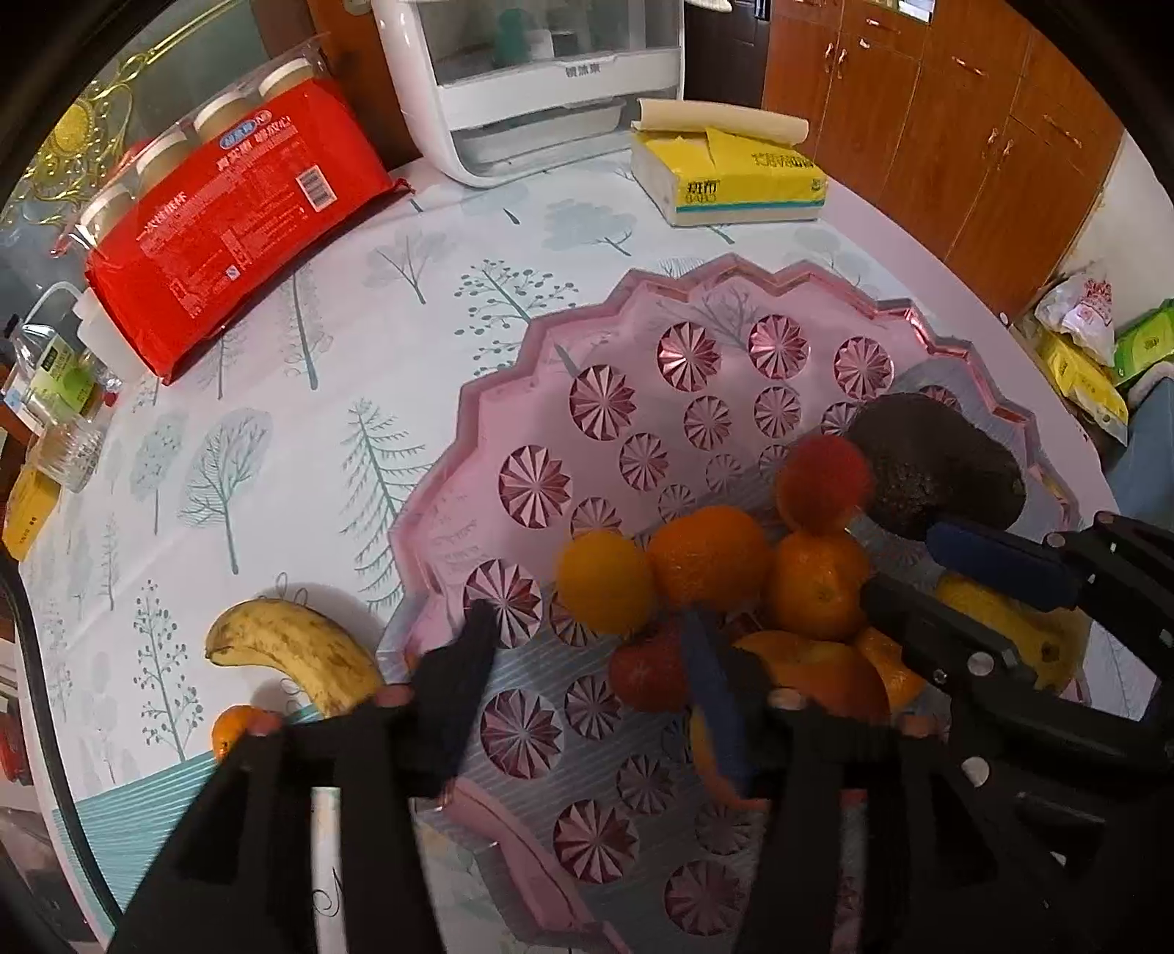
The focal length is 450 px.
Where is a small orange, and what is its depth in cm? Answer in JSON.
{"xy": [711, 558], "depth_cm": 14.6}
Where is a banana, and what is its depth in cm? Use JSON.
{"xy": [279, 634], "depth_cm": 15.5}
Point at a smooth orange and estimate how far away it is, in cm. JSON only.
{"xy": [902, 684], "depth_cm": 12.5}
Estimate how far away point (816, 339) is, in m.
0.176
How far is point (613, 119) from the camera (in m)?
0.316
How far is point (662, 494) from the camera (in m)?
0.185
